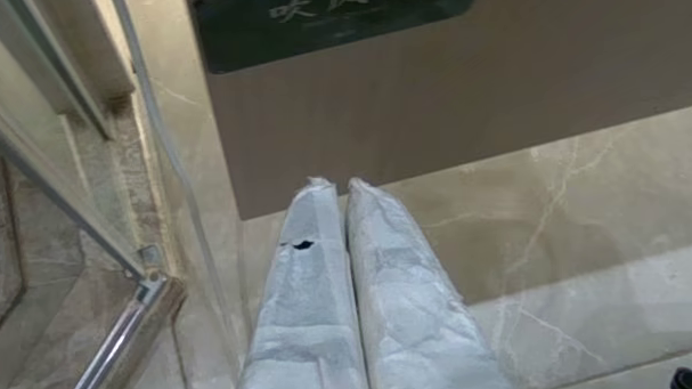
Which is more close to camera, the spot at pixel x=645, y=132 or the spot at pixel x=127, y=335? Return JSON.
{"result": "spot at pixel x=127, y=335"}

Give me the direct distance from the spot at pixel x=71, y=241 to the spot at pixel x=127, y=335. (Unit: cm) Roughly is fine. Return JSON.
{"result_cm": 10}

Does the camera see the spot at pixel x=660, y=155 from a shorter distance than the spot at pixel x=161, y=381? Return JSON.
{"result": false}

